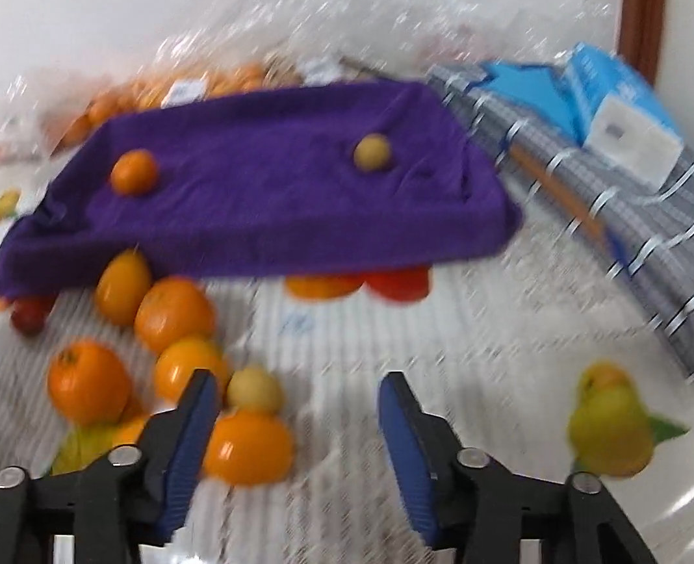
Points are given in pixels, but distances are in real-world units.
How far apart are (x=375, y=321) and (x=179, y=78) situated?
393mm

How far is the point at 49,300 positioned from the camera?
22.2 cm

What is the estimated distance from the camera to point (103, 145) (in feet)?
1.06

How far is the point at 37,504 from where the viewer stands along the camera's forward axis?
0.177ft

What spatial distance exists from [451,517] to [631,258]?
0.20 metres

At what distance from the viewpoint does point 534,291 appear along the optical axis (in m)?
0.21

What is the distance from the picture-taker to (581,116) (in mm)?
286

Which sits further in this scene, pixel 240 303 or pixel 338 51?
pixel 338 51

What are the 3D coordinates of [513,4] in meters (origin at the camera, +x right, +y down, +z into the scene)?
(0.243, -0.377, 0.421)

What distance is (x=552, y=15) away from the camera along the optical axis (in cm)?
42.1

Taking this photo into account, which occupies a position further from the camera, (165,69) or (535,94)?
(165,69)

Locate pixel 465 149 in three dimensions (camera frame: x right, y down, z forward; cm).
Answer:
(8.3, -8.9, 25.5)

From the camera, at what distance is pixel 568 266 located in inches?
8.88

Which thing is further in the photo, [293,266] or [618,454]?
[293,266]

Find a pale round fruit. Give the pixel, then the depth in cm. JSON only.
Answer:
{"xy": [254, 389], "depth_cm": 15.9}

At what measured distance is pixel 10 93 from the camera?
0.26 m

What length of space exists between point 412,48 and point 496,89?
0.508ft

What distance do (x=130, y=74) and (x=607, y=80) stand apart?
0.57 meters
